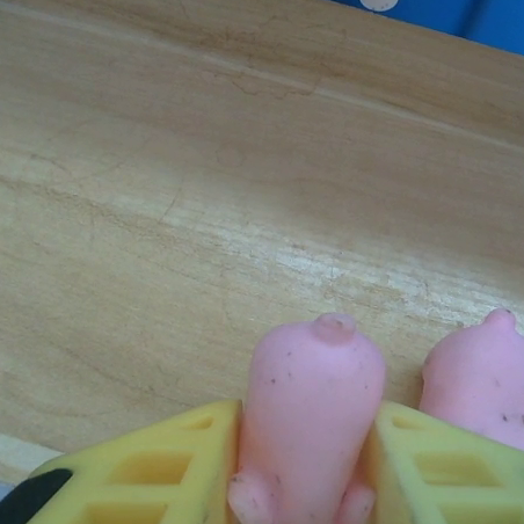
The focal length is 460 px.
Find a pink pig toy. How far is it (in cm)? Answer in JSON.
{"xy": [315, 386], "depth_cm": 7.9}
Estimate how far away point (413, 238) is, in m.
0.142
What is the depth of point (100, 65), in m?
0.159
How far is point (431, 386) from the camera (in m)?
0.111
